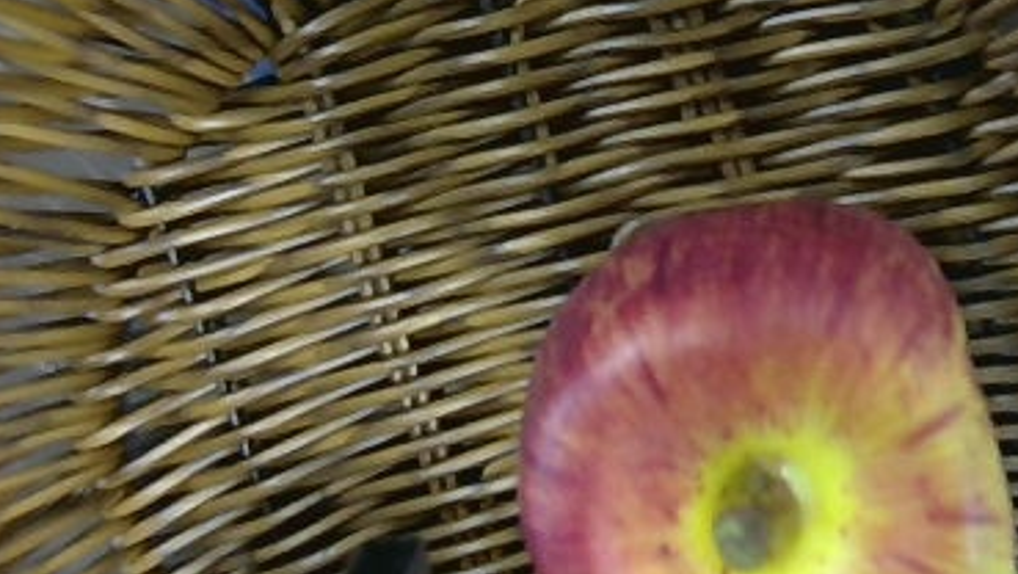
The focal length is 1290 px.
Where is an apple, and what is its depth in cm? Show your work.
Pixel: (768, 500)
Endpoints: (523, 507), (996, 448)
Apparent size = √((996 - 523)² + (507 - 448)²) = 477 px
Physical size ≈ 6.8 cm
Depth = focal length · physical size / apparent size = 1290 · 6.8 / 477 = 18.4 cm
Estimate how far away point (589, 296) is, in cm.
19.0
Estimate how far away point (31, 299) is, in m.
0.23
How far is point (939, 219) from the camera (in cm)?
22.8
